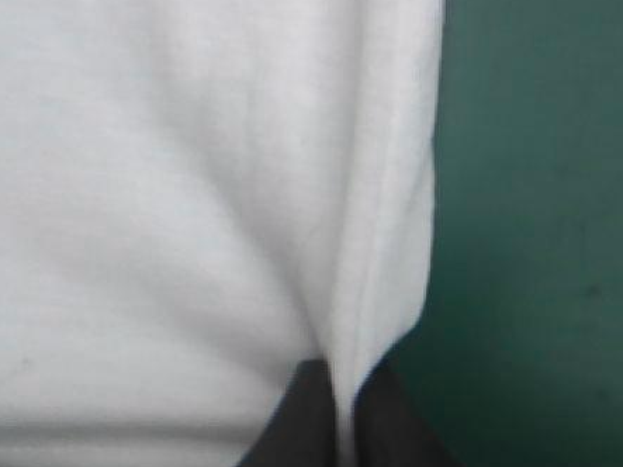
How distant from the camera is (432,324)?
131 millimetres

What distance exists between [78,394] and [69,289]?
0.020m

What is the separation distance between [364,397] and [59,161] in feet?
0.254

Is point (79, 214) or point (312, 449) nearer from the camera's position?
point (312, 449)

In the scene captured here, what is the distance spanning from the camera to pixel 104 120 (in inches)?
5.41

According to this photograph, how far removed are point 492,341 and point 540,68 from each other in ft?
0.171

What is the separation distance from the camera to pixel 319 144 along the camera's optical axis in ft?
0.409

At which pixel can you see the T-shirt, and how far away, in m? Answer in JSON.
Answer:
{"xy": [135, 161], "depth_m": 0.136}

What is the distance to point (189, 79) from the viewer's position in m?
0.134

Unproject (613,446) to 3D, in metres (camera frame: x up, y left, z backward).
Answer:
(-0.038, -0.054, -0.125)

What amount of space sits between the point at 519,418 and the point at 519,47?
69mm

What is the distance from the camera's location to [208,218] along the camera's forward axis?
133 mm

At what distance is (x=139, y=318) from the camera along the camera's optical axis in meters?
0.135

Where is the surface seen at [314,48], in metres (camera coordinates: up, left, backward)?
(0.034, -0.001, -0.128)

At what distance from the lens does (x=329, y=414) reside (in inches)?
3.91

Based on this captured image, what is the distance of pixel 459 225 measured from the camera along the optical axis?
0.428ft

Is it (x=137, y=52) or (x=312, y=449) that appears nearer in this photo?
(x=312, y=449)
